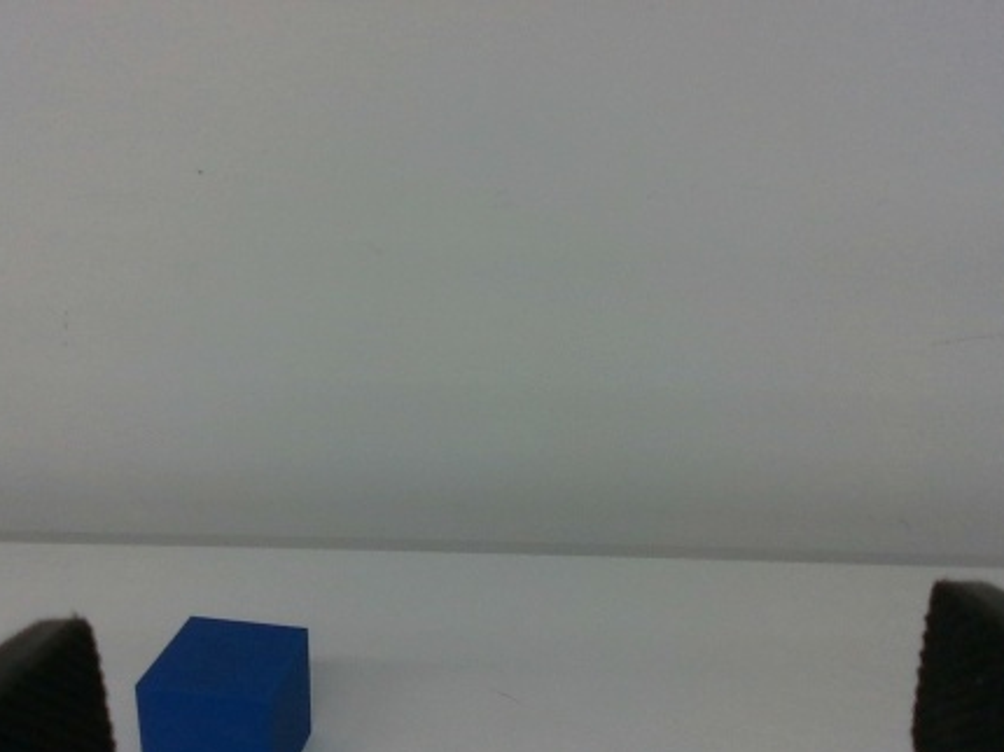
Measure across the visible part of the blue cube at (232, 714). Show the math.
Real size: about 6.9 cm
Edge pixels: (139, 705), (308, 722)
Size in pixels = sqrt((308 - 139)^2 + (722 - 705)^2) = 170 px
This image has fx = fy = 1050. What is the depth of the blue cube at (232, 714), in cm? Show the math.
Distance = focal length * real size / size in pixels = 1050 * 6.9 / 170 = 42.6 cm
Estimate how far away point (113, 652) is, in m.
0.50
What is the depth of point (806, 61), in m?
0.55
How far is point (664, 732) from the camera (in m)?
0.46
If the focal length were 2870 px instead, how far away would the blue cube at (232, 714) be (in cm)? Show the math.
Distance = focal length * real size / size in pixels = 2870 * 6.9 / 170 = 116.5 cm
